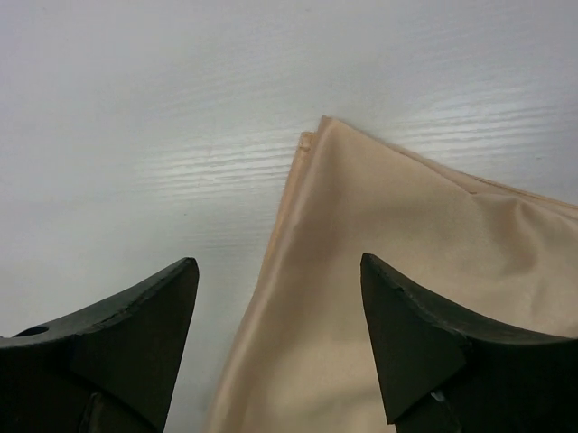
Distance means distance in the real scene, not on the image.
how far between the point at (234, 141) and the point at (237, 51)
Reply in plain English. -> The 3D distance between the point at (234, 141) and the point at (237, 51) comes to 5.1 cm.
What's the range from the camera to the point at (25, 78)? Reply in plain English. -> The camera is separated from the point at (25, 78) by 24.0 cm.
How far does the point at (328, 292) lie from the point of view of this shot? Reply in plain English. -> The point at (328, 292) has a depth from the camera of 22.1 cm.
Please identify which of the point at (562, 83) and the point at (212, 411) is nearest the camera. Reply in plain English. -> Looking at the point at (562, 83) and the point at (212, 411), what sits nearer the lens is the point at (562, 83).
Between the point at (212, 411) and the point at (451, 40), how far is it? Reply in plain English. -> Measured point to point, the point at (451, 40) and the point at (212, 411) are 28.0 cm apart.
